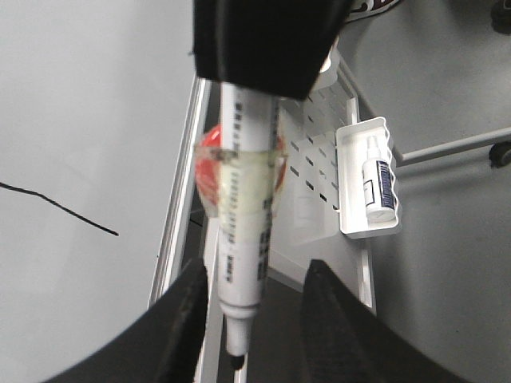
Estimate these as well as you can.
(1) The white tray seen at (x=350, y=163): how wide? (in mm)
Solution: Approximately 88 mm
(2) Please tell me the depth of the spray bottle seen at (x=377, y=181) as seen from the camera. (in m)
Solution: Approximately 0.589 m
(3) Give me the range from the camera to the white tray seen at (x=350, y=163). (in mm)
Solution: Approximately 648 mm
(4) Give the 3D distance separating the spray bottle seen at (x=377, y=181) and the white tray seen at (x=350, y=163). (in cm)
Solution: Approximately 7.0 cm
